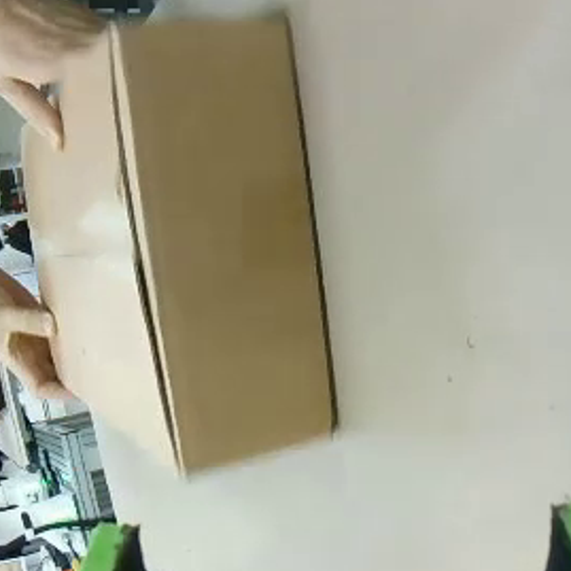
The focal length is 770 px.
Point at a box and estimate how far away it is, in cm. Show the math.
Position in the image: (170, 211)
Endpoints: (147, 25), (203, 467)
Size in pixels = √((203 - 147)² + (467 - 25)²) = 446 px
Physical size ≈ 24.5 cm
Depth = focal length × physical size / size in pixels = 770 × 24.5 / 446 = 42.3 cm
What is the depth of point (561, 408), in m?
0.302
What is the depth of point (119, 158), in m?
0.393
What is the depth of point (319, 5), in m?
0.393
